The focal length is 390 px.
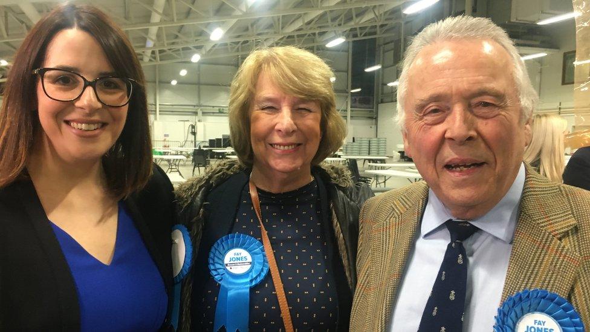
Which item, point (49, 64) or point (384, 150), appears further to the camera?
point (384, 150)

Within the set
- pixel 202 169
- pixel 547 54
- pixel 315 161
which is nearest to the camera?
pixel 315 161

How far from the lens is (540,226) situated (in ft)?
3.38

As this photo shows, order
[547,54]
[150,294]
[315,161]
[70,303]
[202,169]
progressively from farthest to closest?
[202,169], [547,54], [315,161], [150,294], [70,303]

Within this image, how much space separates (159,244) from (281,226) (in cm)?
46

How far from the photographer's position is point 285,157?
151 centimetres

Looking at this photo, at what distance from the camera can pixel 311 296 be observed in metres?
1.42

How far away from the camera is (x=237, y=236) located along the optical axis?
1.52 metres

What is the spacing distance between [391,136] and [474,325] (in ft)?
64.9

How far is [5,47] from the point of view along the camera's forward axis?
41.9 ft

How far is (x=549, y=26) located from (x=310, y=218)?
13685 mm

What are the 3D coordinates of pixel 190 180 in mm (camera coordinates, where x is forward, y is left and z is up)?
(1678, 450, -62)

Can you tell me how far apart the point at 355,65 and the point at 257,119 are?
793 inches

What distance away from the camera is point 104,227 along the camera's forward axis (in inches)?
48.1

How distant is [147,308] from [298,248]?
0.57 metres

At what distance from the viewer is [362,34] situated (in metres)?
18.4

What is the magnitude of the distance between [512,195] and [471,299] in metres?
0.31

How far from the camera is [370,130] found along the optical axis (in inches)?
848

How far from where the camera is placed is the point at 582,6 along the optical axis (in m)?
2.07

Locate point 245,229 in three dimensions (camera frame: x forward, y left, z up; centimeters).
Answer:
(156, 20, -25)

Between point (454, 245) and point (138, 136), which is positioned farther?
point (138, 136)

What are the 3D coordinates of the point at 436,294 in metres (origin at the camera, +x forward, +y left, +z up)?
(1.08, -0.39, -0.35)

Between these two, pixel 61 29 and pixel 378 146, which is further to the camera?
pixel 378 146
